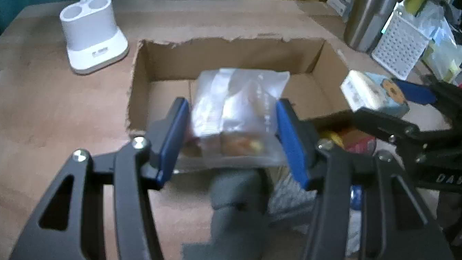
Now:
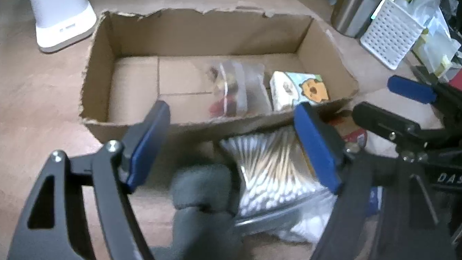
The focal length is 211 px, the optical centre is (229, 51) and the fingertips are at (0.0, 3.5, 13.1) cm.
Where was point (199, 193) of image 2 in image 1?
[234, 194]
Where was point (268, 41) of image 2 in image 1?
[287, 63]
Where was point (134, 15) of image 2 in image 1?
[168, 43]
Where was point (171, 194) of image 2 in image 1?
[209, 197]
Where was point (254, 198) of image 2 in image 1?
[280, 197]
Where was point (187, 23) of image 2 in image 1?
[215, 50]
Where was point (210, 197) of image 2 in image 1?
[243, 197]
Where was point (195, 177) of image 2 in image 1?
[230, 180]
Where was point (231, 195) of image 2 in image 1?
[261, 195]
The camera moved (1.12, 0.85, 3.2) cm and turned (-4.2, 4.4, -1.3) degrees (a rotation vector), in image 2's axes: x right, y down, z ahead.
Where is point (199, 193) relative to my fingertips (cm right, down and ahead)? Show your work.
Same point in image 1: (234, 194)
Lens distortion: too large to triangulate
Depth by eye ≈ 12.5 cm
Right of the camera ≈ -2.2 cm
Down from the camera ≈ 10.2 cm
Offset = (right, down, depth) − fingertips = (-2.2, 10.2, 12.5) − (0.0, 3.5, 13.1) = (-2.2, 6.7, -0.6) cm
Is that point where the fingertips would close? no
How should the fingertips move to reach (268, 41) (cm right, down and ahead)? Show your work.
Same point in image 1: (287, 63)
Lens distortion: small
Without the rotation = (287, 63) rotated by (4.2, -4.4, 1.3) degrees = (270, 49)
Disparity in y = 49 − 41 = 8 px, too small to triangulate
Depth by eye ≈ 27.0 cm
Right of the camera = (x − centre x) × depth ÷ focal length = (268 − 229) × 27.0 ÷ 211 = 5.0 cm
Down from the camera = (y − centre y) × depth ÷ focal length = (41 − 51) × 27.0 ÷ 211 = -1.3 cm
Offset = (right, down, depth) − fingertips = (5.0, -1.3, 27.0) − (0.0, 3.5, 13.1) = (5.0, -4.8, 13.9) cm
Is that point where the fingertips would close? no
